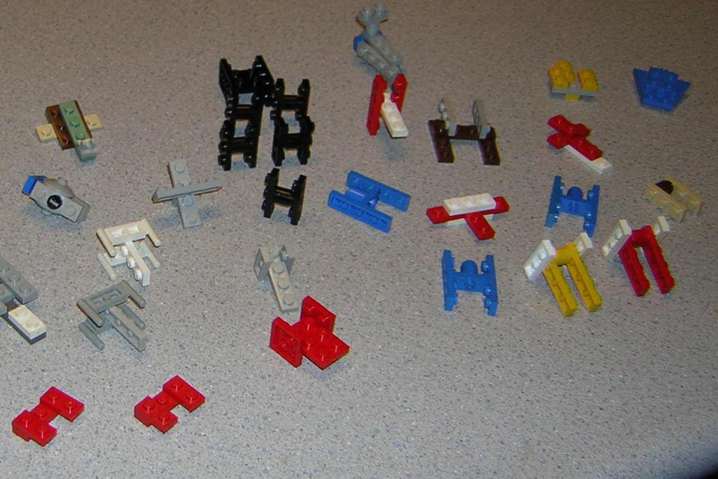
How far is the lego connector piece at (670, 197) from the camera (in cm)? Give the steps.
Edge pixels: (651, 183), (694, 214)
Physical size ≈ 2.7 cm
Size in pixels = √((694 − 651)² + (214 − 183)²) = 53 px
Focal length ≈ 1310 px
Depth = focal length × physical size / size in pixels = 1310 × 2.7 / 53 = 66.7 cm
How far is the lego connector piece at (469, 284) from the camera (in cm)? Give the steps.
Edge pixels: (490, 254), (490, 315)
Physical size ≈ 2.8 cm
Size in pixels = 315 − 254 = 61 px
Depth = focal length × physical size / size in pixels = 1310 × 2.8 / 61 = 60.1 cm
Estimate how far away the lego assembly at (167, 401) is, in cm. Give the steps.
Edge pixels: (143, 424), (192, 386)
Physical size ≈ 2.5 cm
Size in pixels = √((192 − 143)² + (424 − 386)²) = 62 px
Depth = focal length × physical size / size in pixels = 1310 × 2.5 / 62 = 52.8 cm
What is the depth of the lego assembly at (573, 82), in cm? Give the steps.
Edge pixels: (548, 71), (598, 88)
Physical size ≈ 3.0 cm
Size in pixels = √((598 − 548)² + (88 − 71)²) = 53 px
Depth = focal length × physical size / size in pixels = 1310 × 3.0 / 53 = 74.2 cm
